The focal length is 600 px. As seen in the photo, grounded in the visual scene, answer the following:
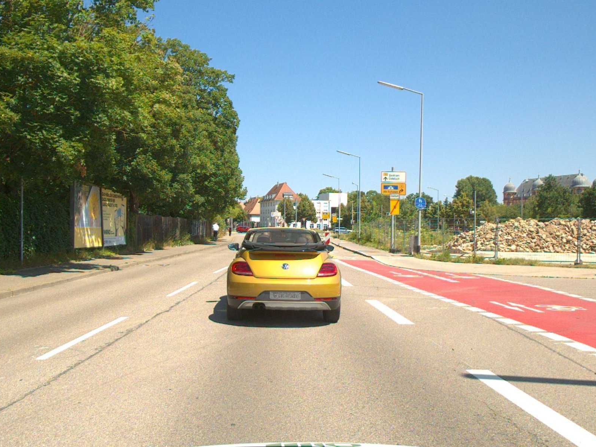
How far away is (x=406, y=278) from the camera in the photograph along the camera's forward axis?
757 inches

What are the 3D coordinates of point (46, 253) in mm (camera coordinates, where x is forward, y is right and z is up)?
(20594, -8706, -988)

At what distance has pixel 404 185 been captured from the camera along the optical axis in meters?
38.7

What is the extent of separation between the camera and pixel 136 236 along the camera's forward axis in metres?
32.8

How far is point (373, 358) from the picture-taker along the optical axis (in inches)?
281

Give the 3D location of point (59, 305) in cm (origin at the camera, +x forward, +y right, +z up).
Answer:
(1202, -482, -158)

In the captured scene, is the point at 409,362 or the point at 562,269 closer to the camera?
the point at 409,362

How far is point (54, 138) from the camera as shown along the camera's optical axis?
15424 mm

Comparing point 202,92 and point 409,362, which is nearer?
point 409,362

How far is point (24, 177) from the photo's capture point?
15.7 m

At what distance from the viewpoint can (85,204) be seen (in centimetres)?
2486

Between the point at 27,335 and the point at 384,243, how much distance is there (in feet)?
128

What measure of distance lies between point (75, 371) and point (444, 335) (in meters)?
5.14

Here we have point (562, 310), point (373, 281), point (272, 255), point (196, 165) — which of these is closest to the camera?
point (272, 255)

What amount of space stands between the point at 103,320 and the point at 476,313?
21.7 feet

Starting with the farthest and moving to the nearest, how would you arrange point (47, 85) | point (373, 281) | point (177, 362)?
point (373, 281) → point (47, 85) → point (177, 362)

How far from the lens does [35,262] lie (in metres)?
18.8

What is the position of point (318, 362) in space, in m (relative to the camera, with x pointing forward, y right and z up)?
(7.16, 0.24, -1.57)

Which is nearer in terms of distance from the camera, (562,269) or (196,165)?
(562,269)

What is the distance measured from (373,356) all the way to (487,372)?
4.47ft

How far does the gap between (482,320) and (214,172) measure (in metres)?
32.0

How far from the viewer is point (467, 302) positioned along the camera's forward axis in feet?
42.0

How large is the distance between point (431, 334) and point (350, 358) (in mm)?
2092
